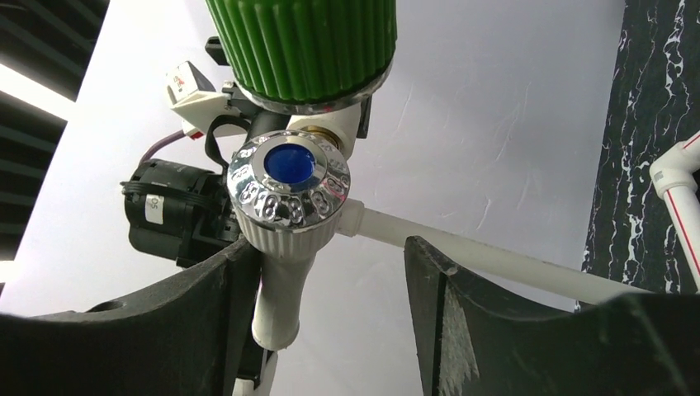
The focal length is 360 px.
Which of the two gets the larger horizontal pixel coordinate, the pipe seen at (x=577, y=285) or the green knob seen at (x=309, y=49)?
the pipe

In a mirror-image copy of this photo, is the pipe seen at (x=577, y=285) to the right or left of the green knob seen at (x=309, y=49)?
left

